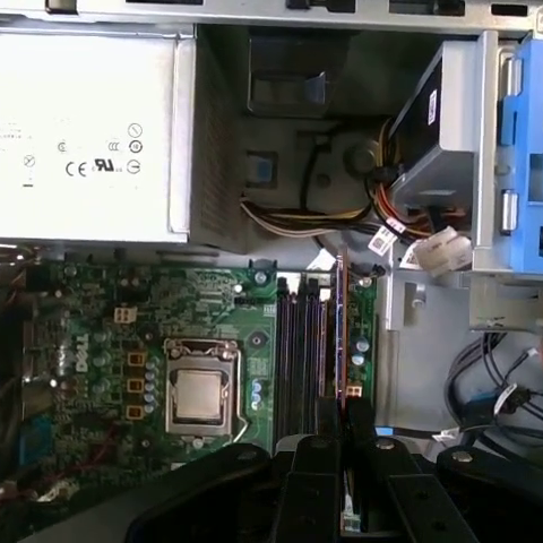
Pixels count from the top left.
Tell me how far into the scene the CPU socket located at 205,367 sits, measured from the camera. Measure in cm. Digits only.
30.6

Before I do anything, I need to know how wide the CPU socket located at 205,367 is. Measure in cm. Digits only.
4.9

